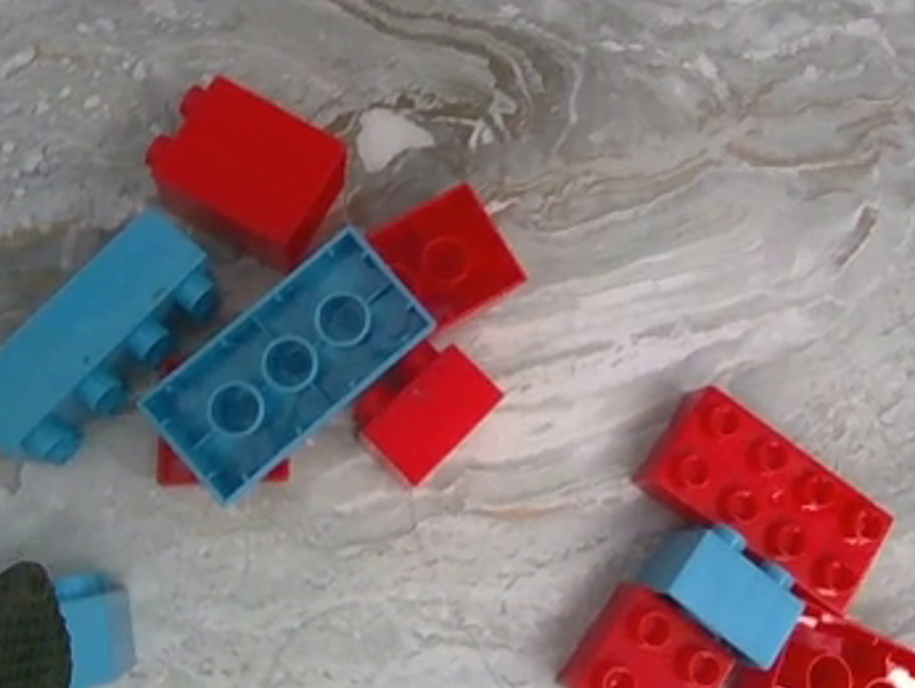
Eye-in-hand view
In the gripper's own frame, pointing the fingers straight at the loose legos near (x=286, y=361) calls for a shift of 6.5 cm left and 6.1 cm down.
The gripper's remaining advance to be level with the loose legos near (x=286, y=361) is 14.3 cm.
